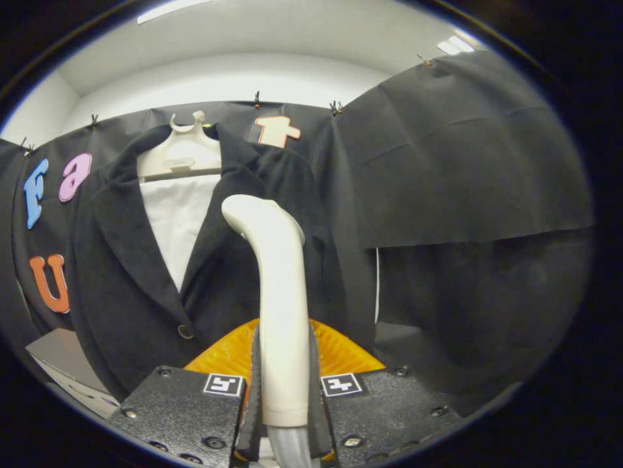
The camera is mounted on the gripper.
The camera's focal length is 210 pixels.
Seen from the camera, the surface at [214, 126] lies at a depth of 26.7 centimetres.
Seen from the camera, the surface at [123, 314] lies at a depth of 15.1 centimetres.
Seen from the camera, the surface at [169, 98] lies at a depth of 57.3 centimetres.
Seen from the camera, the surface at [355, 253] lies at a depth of 85.2 centimetres.
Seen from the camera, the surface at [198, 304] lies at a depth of 19.5 centimetres.
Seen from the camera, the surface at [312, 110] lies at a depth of 90.6 centimetres.
